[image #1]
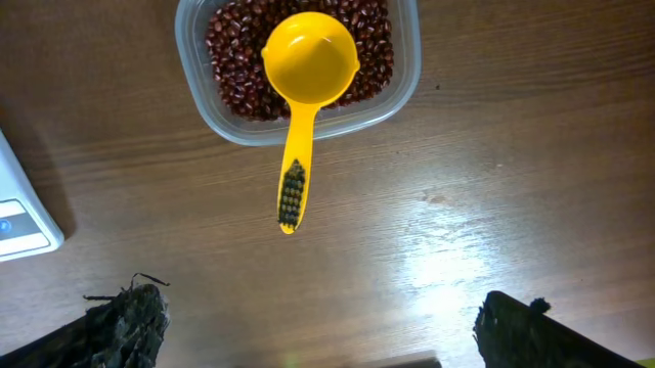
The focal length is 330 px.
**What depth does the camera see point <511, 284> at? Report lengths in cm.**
38.6

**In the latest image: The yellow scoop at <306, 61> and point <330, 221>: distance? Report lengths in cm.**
16.8

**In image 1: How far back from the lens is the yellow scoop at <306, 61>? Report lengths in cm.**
23.6

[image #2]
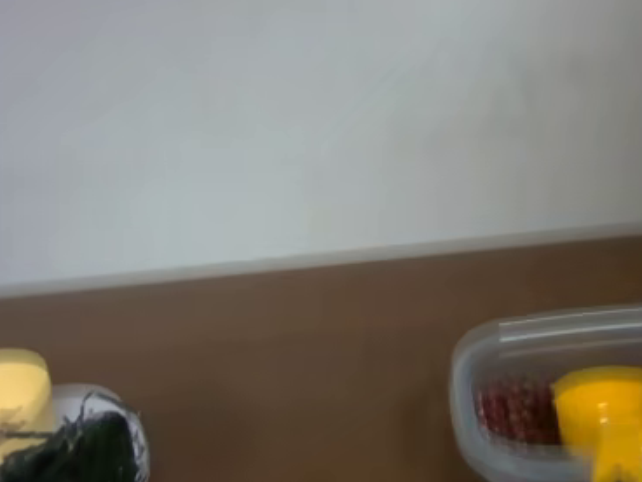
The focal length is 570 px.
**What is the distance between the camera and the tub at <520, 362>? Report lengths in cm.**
33.2

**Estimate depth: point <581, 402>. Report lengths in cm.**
28.9

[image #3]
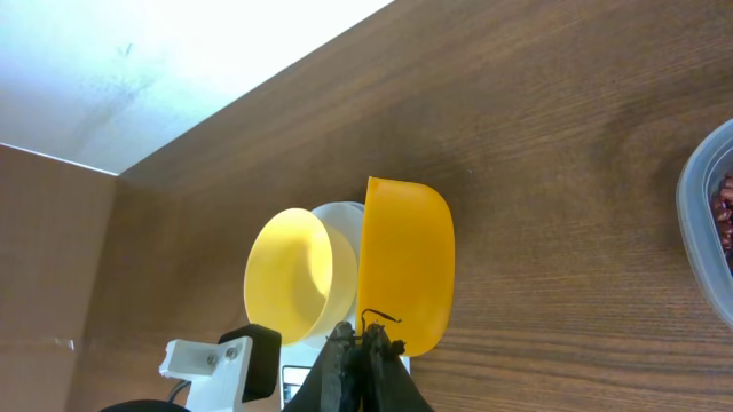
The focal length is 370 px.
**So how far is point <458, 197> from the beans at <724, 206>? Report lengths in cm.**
17.6

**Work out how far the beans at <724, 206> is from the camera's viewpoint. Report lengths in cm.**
18.5

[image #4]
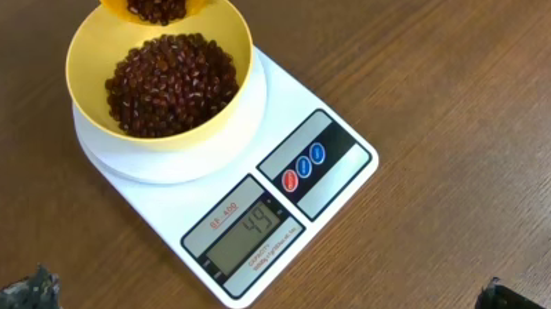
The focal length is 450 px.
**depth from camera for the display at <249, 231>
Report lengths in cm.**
30.7

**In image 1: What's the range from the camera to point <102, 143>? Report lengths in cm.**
30.8

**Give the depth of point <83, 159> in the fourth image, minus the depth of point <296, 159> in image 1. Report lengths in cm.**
11.1

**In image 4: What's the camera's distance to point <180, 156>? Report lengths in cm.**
30.1

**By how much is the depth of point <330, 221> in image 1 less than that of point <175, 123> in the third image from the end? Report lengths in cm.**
27.0

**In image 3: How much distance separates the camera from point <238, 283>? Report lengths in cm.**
50.7

